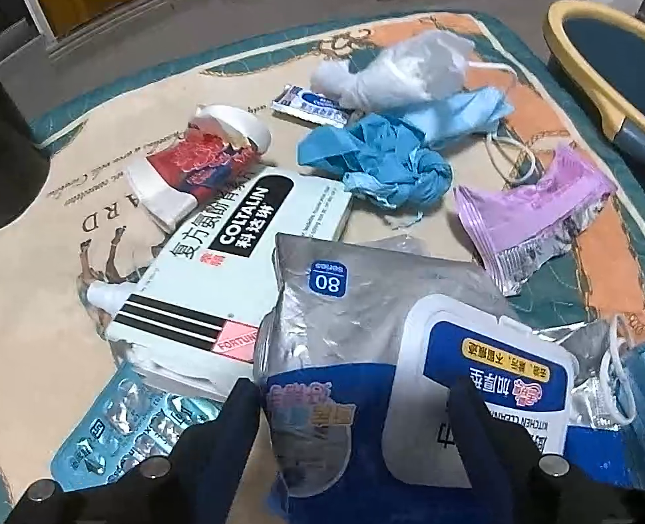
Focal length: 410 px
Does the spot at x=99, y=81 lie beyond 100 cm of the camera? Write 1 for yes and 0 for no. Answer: 0
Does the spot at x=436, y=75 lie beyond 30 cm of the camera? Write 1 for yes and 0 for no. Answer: 0
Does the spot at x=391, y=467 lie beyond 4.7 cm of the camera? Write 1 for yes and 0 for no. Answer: 1
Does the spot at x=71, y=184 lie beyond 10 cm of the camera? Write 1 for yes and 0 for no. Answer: 1
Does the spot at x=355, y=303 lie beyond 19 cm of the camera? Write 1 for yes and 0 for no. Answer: 0
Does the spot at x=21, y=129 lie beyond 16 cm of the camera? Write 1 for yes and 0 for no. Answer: 1
